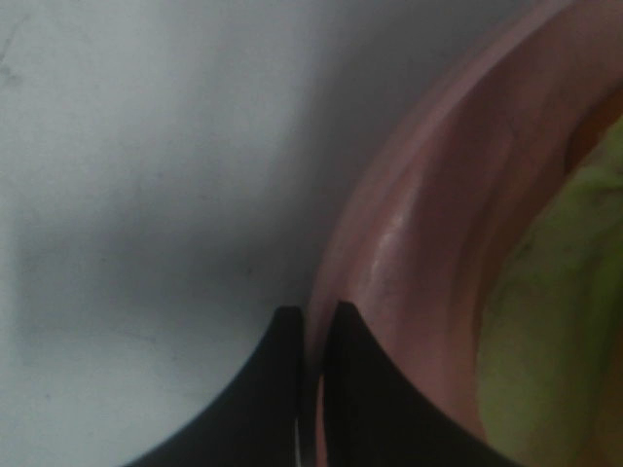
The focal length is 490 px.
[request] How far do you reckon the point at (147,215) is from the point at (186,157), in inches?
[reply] Measured point to point, the point at (147,215) and the point at (186,157) are 0.7 inches apart.
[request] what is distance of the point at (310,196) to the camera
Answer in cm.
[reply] Along the camera's viewing axis, the point at (310,196) is 12.2 centimetres out.
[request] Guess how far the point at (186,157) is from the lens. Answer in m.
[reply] The point at (186,157) is at a depth of 0.113 metres.
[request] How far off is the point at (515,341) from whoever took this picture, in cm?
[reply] Looking through the camera, the point at (515,341) is about 12.4 centimetres away.
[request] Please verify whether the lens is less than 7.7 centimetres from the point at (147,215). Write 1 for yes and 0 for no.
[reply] 0
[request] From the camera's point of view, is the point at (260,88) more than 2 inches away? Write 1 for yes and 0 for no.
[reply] 1
